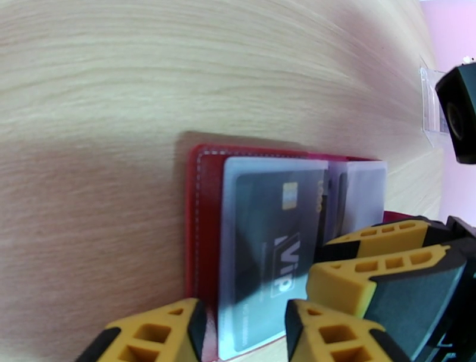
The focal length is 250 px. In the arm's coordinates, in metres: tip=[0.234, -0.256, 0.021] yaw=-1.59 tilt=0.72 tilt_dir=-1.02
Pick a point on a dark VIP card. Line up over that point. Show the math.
Dark VIP card: pixel (278, 205)
Spot straight below the gripper: (235, 301)
Gap right in the picture ≈ 0.019 m
Gap up in the picture ≈ 0.039 m
Picture right, in the arm's axes = (cos(yaw), sin(yaw)) = (cos(-1.59), sin(-1.59)) = (-0.019, -1.000)
Picture up, in the arm's axes = (-sin(yaw), cos(yaw)) = (1.000, -0.019)
Move = gap right * picture right + gap up * picture up = 0.019 * (-0.019, -1.000) + 0.039 * (1.000, -0.019) = (0.039, -0.020) m
New position = tip + move = (0.234, -0.256) + (0.039, -0.020) = (0.273, -0.276) m
Length of the move = sqrt(0.039^2 + (-0.020)^2) = 0.044 m
Lined up already (within 0.02 m)? 0.044 >= 0.02, so no
